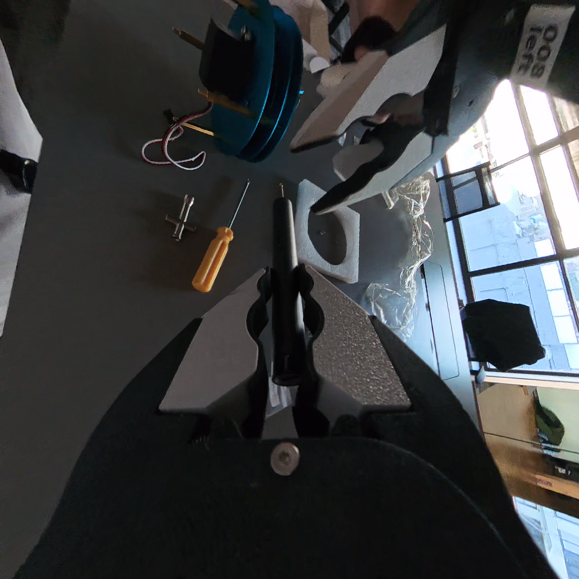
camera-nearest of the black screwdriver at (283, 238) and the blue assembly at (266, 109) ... black screwdriver
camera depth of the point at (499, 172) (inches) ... 117.0
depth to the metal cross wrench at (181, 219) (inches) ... 8.8
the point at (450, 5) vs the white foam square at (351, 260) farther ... white foam square at (351, 260)
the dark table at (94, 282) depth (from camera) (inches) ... 7.2
